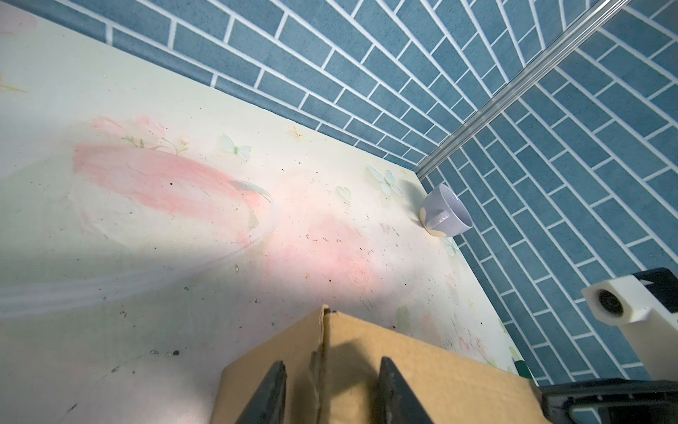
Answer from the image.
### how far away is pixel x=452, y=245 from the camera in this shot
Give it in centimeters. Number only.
63.2

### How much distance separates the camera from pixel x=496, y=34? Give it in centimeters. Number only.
48.8

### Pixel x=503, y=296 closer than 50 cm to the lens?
no

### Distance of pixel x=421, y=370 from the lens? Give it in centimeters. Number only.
11.5

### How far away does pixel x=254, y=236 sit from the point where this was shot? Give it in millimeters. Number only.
274

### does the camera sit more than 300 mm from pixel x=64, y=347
no

